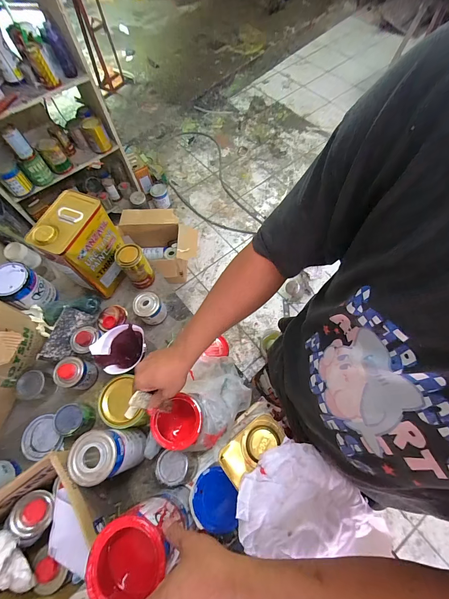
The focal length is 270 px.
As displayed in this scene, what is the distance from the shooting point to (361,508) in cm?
36.2

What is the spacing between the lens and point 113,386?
1.892 ft

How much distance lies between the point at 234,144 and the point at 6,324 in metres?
2.198

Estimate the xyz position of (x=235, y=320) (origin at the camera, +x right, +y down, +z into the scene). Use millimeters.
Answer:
(18, 33, 436)

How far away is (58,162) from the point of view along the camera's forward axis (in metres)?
1.396

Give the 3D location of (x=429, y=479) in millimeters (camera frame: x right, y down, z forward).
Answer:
(178, 156, 235)

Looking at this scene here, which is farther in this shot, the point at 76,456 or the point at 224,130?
the point at 224,130

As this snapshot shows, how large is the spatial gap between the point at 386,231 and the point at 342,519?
36.9 cm

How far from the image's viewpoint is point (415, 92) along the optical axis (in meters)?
0.180

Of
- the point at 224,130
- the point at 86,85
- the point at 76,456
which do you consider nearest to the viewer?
the point at 76,456

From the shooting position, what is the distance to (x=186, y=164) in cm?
219.4

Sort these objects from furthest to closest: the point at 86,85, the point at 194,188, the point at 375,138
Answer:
the point at 194,188
the point at 86,85
the point at 375,138

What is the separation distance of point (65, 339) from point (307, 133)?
249.5 centimetres

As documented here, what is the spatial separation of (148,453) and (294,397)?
376 mm

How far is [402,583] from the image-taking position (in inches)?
10.19

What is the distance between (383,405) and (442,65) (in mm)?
267

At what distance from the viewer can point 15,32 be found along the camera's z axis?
3.583 feet

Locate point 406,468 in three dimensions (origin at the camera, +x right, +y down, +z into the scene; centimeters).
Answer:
(16.9, 15.7, 25.2)

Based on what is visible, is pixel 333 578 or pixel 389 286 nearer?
pixel 389 286

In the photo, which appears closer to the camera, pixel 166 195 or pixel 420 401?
pixel 420 401

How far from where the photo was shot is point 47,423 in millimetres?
683

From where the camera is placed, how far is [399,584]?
0.257 meters

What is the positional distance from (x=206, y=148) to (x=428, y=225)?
240.4 cm
